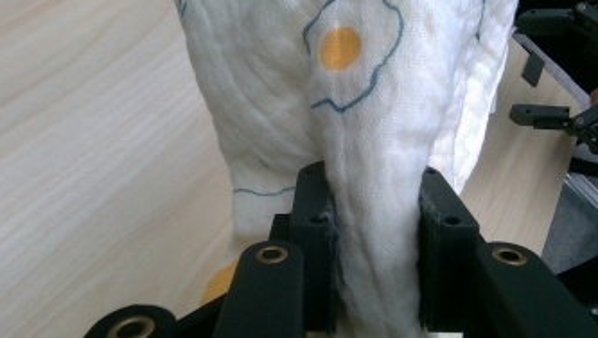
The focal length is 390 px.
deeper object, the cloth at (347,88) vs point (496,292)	The cloth at (347,88).
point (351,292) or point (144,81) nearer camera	Point (351,292).
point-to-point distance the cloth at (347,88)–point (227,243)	0.182 m.
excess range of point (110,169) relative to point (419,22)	0.161 m.
